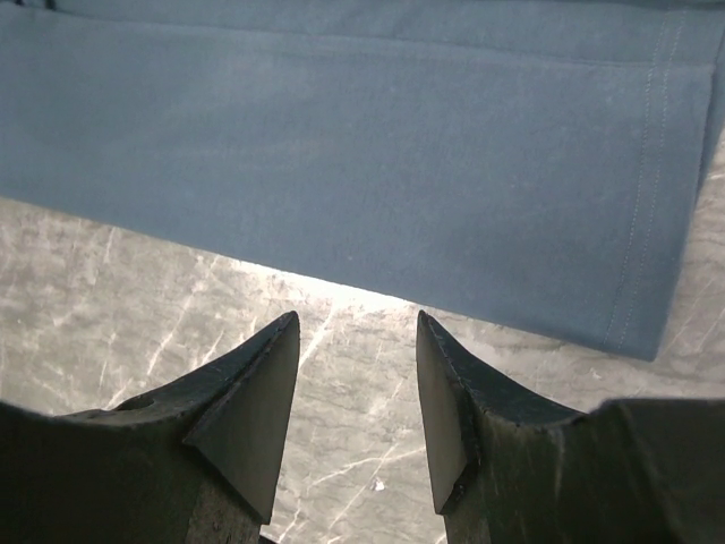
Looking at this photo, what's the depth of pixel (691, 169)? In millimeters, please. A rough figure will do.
The depth is 185 mm.
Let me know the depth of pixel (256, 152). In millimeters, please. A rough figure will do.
I'd estimate 248 mm.
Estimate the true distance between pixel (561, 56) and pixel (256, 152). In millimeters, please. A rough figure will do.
160 mm
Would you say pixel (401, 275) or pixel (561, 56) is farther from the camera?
Pixel (401, 275), by depth.
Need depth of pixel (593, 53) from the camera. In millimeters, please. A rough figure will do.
Somewhere near 190 mm.
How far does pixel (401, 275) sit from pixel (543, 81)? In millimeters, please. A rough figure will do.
approx 113 mm
